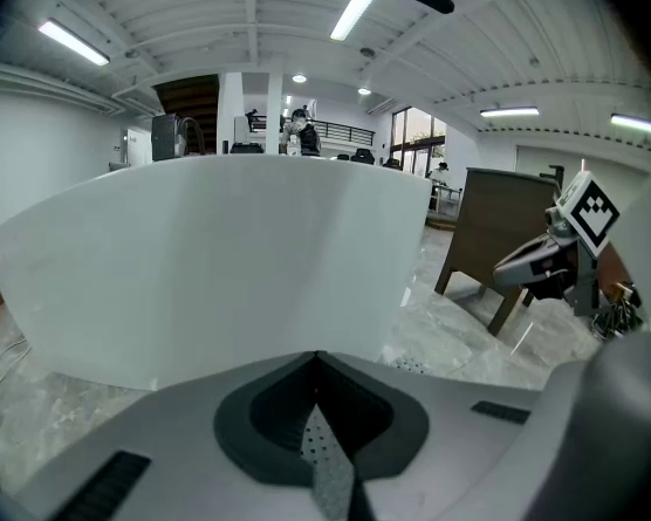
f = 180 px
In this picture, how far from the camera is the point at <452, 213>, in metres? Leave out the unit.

4.795

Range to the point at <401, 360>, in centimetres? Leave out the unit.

56.1

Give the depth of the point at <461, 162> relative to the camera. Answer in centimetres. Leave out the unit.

429.2

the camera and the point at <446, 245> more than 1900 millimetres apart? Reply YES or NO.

YES

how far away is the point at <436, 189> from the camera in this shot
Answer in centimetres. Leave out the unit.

437.5

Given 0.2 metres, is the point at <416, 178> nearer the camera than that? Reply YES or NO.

NO

